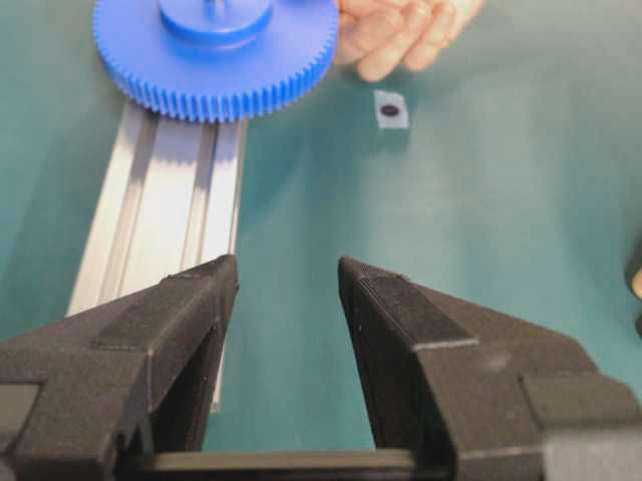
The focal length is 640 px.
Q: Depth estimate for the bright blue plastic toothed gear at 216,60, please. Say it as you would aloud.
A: thirty centimetres
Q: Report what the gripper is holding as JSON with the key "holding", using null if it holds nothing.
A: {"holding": null}
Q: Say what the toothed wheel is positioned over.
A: The toothed wheel is over one end of a silver grooved metal bar.
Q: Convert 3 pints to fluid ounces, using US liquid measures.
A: Three US pints equal 48 US fluid ounces.
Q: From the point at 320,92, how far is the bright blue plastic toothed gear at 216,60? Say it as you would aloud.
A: ten centimetres
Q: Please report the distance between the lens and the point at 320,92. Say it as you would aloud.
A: thirty-nine centimetres
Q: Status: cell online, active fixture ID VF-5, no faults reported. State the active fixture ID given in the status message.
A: The active fixture ID is VF-5.
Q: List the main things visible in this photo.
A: In view are a blue gear, a silver metal rail, part of a person's hand, a small grey piece with a dark hole, dark gripper jaws and a teal surface.
